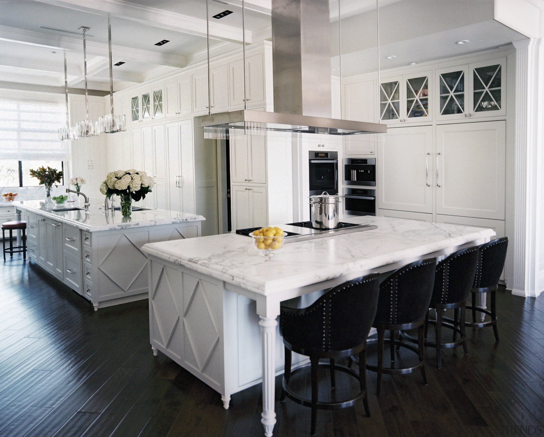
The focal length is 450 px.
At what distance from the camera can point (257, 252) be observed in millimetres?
2824

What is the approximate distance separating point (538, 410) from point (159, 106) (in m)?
6.17

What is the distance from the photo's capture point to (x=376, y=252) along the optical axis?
9.16 ft

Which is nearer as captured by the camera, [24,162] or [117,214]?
[117,214]

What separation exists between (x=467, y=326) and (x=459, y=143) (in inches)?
90.7

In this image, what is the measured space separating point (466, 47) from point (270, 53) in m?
1.99

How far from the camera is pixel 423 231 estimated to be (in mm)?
3609

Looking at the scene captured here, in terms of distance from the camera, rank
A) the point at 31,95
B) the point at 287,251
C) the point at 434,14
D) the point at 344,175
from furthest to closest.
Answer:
1. the point at 31,95
2. the point at 344,175
3. the point at 434,14
4. the point at 287,251

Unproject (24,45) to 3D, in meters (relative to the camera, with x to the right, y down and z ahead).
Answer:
(-3.38, -2.37, 6.21)

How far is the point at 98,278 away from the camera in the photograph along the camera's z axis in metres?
4.30

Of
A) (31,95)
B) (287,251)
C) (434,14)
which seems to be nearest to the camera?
(287,251)

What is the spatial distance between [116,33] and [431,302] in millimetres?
4731

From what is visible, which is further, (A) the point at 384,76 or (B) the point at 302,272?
(A) the point at 384,76

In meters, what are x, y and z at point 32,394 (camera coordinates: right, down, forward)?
(-1.44, 1.06, 2.73)

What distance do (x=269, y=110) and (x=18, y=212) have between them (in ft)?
15.1

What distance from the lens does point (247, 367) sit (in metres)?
2.66

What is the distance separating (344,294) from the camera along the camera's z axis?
7.29ft

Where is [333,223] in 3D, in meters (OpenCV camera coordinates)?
(0.50, 0.04, 3.63)

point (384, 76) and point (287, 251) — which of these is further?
point (384, 76)

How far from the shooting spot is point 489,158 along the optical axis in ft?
15.8

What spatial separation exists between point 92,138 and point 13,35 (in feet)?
11.5

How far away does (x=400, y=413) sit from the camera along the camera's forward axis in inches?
96.6

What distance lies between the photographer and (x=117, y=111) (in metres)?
8.20
